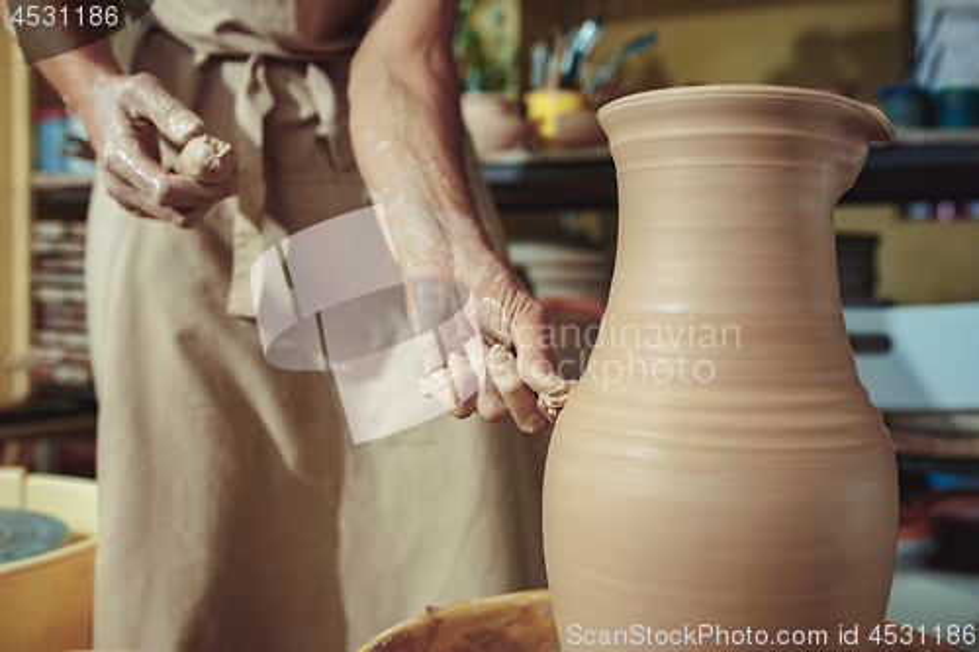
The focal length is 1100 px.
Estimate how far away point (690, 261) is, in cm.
78.8
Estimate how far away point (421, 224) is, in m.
0.982
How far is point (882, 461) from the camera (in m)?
0.774
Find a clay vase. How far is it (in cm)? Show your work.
Pixel: (725, 388)
Edge pixels: (709, 647), (741, 87)
Size in the image = √((741 − 709)² + (647 − 87)²) = 561 px
Actual size ≈ 39.5 cm
Distance = focal length × actual size / size in the image = 1100 × 39.5 / 561 = 77.5 cm
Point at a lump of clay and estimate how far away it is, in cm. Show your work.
Pixel: (206, 159)
Edge pixels: (177, 161), (237, 157)
Size in the image = √((237 − 177)² + (161 − 157)²) = 60 px
Actual size ≈ 4.9 cm
Distance = focal length × actual size / size in the image = 1100 × 4.9 / 60 = 89.8 cm
